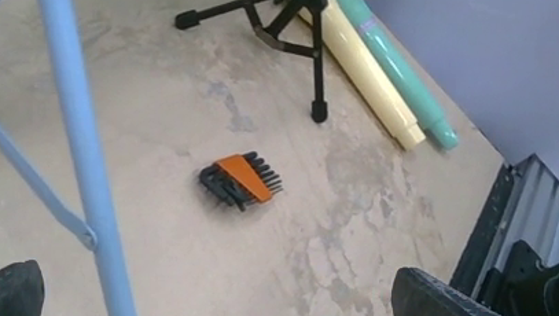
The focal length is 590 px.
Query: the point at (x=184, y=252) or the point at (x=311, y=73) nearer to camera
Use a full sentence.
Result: Of the point at (x=184, y=252) and the point at (x=311, y=73), nearest the camera position is the point at (x=184, y=252).
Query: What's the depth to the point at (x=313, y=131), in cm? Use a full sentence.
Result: From the viewpoint of this photo, the point at (x=313, y=131) is 58.2 cm away.
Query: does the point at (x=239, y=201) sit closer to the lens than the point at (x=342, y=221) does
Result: yes
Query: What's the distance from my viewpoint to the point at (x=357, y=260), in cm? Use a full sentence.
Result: The camera is separated from the point at (x=357, y=260) by 52.1 cm.
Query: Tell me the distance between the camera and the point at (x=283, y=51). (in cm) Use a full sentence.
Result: Along the camera's viewing axis, the point at (x=283, y=51) is 58.0 cm out.
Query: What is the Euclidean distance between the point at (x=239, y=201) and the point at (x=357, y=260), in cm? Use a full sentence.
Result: Measured point to point, the point at (x=239, y=201) and the point at (x=357, y=260) are 13.5 cm apart.
